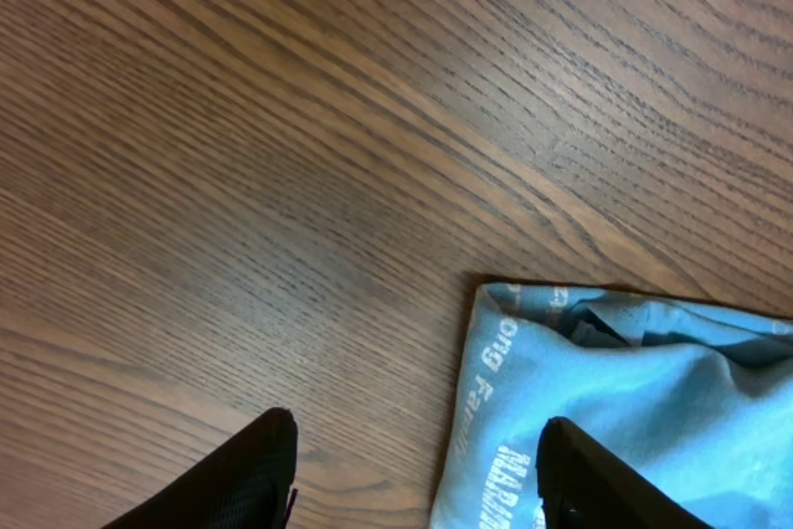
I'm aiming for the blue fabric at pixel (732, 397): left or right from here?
Right, that's it.
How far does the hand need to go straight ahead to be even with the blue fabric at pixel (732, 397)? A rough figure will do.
Estimated 8 cm.
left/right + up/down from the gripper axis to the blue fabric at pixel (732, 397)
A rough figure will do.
Move 13 cm right and 6 cm down.
